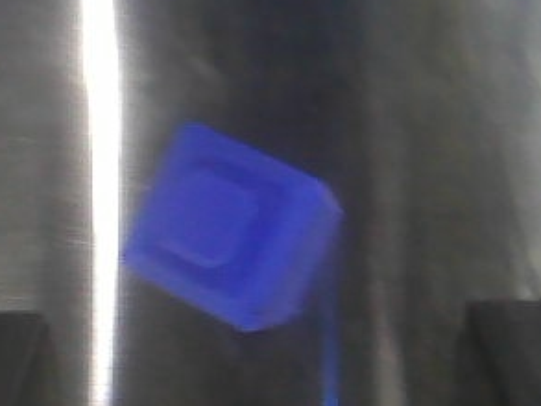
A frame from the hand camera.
1. Which has the larger distance to the camera, pixel x=386, y=364 or pixel x=296, y=259? Answer in a sentence.
Pixel x=386, y=364 is further.
2. For this image, determine the depth of pixel x=357, y=244. [cm] Roughly is fine. Tell me briefly.
31 cm from the camera.
3. Give me the range from the camera to pixel x=320, y=69. [cm] Roughly is fine. Answer in a sentence.
It's 32 cm away.
4. Compute the depth of pixel x=192, y=34 in camera coordinates. [cm] Roughly is fine. Tell me briefly.
Roughly 33 cm.
5. Tell me the distance between pixel x=43, y=294 and pixel x=403, y=360. [cm] Roughly is fine. Tell me briefly.
About 13 cm.
